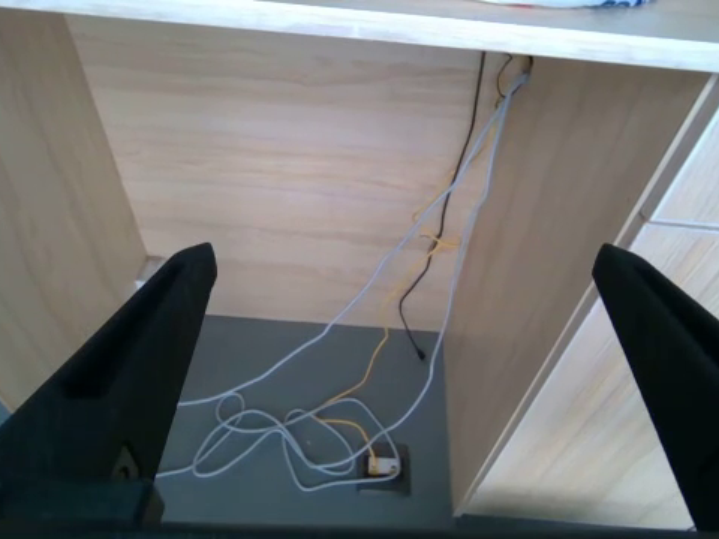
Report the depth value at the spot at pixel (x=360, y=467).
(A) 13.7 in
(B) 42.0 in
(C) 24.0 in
B

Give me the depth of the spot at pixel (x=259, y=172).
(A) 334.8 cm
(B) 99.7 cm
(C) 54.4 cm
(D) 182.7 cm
B

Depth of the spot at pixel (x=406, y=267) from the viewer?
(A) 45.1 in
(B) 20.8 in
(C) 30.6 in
A

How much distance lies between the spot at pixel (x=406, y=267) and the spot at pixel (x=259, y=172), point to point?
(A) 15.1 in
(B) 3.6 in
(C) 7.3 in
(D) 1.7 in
A

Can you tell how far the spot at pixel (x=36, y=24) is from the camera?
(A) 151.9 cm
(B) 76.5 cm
B

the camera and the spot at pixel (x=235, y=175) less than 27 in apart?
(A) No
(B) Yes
A

